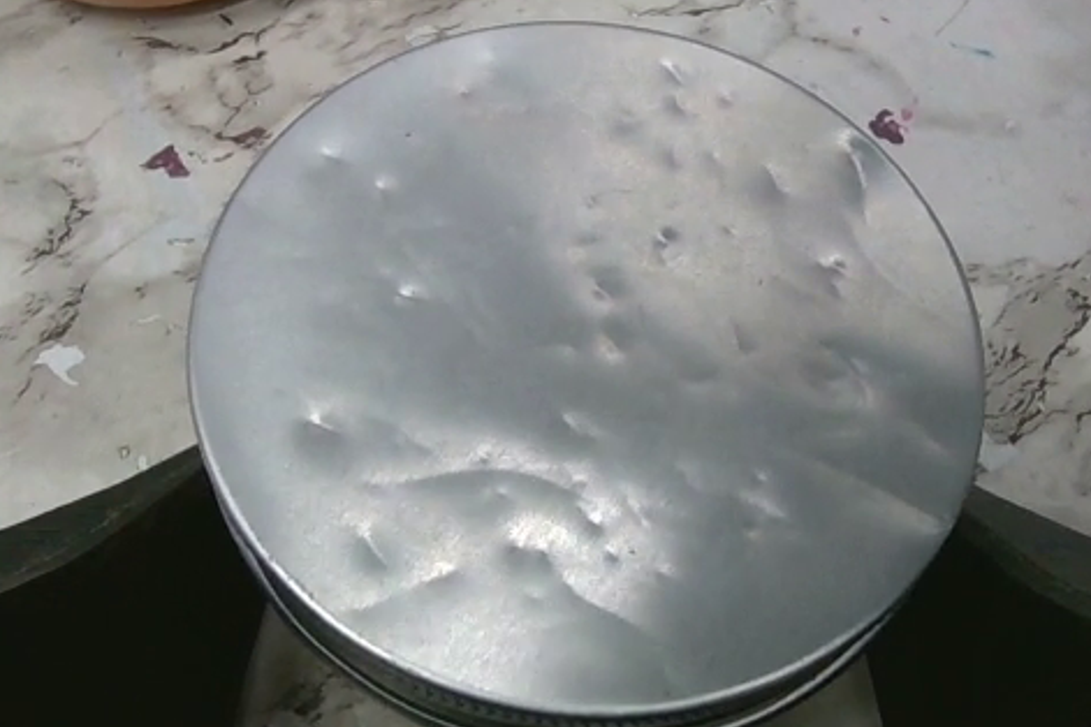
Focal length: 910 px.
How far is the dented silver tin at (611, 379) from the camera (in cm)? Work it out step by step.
Real size ≈ 7.9 cm
Edges: (188, 379), (978, 379)
Size in pixels = 978 - 188 = 790 px
Depth = focal length · real size / size in pixels = 910 · 7.9 / 790 = 9.1 cm
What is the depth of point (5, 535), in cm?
9.4
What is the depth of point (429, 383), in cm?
8.8
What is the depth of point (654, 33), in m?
0.114
